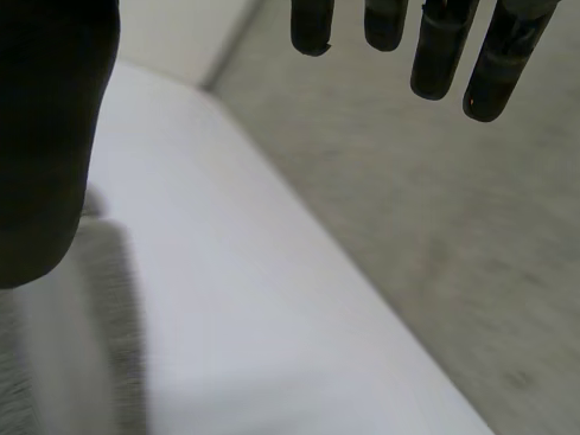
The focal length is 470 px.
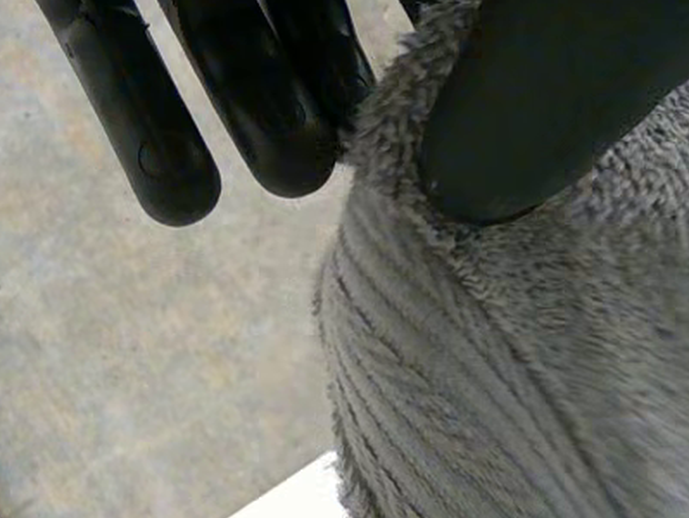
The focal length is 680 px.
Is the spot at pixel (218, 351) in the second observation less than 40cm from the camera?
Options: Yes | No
No
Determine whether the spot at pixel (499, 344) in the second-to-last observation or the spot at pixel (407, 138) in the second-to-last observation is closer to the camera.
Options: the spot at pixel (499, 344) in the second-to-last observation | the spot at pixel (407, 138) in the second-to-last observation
the spot at pixel (499, 344) in the second-to-last observation
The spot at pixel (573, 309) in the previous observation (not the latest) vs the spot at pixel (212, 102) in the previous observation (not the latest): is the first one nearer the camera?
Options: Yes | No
Yes
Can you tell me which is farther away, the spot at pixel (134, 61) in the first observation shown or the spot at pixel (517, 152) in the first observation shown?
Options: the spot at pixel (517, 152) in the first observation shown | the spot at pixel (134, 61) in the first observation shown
the spot at pixel (134, 61) in the first observation shown
